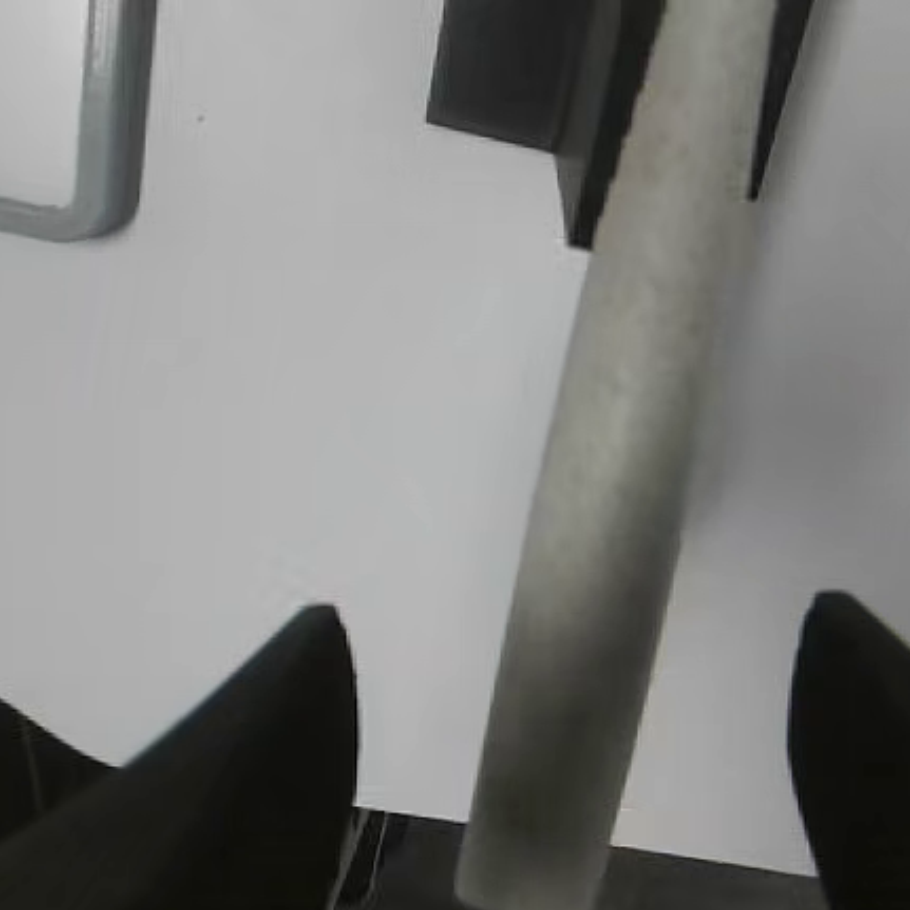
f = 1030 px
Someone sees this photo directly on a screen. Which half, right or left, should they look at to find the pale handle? right
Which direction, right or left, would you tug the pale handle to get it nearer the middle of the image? left
